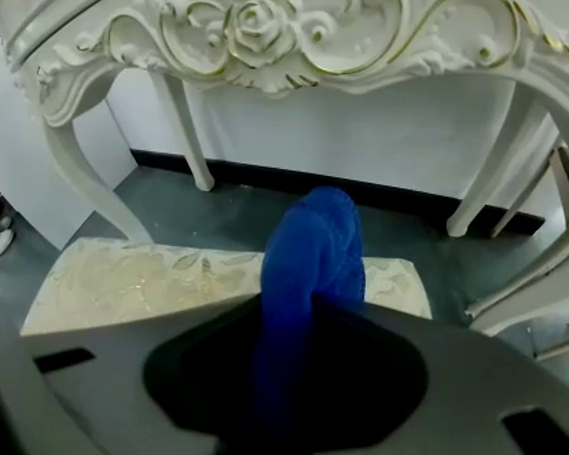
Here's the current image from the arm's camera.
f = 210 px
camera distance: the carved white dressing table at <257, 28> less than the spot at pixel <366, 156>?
Yes
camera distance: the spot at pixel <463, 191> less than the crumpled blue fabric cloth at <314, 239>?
No
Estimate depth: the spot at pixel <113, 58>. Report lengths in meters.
0.097 m
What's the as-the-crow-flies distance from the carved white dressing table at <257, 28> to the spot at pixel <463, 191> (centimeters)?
75.7 cm
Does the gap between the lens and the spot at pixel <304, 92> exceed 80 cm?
No
